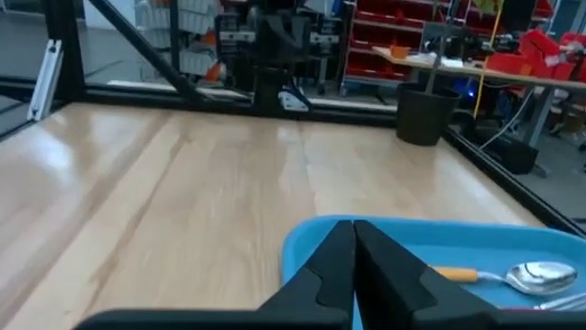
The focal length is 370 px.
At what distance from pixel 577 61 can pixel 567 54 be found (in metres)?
0.08

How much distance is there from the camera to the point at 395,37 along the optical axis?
3926 millimetres

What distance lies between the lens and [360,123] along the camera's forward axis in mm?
733

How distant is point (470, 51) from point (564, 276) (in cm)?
265.4

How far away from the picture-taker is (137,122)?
0.62m

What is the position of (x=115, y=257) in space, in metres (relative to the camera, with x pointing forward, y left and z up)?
(0.319, 0.152, -0.079)

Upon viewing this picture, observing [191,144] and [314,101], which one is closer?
[191,144]

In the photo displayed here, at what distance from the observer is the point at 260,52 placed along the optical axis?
495 millimetres

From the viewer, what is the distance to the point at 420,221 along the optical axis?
0.38 m

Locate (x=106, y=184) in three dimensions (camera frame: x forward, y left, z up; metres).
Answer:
(0.428, 0.213, -0.022)

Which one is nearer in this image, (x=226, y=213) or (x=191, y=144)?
(x=226, y=213)

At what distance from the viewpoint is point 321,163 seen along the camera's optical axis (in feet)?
1.78

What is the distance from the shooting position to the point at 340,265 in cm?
7.3

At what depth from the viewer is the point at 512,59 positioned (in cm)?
234.9

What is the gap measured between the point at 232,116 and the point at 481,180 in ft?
1.49

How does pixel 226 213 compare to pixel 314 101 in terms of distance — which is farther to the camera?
pixel 314 101

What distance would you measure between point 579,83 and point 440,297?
316.7cm

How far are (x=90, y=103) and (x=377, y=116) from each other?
0.54m

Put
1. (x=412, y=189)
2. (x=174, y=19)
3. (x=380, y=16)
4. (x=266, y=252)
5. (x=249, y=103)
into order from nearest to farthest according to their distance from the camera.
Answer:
(x=266, y=252), (x=412, y=189), (x=249, y=103), (x=174, y=19), (x=380, y=16)

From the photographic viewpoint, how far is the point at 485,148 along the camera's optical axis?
2.87 m

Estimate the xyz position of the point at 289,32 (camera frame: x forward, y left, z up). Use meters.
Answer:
(0.490, 0.004, 0.176)

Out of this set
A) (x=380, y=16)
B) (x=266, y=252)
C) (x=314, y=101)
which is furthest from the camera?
(x=380, y=16)

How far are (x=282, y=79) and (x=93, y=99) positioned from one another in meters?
0.35
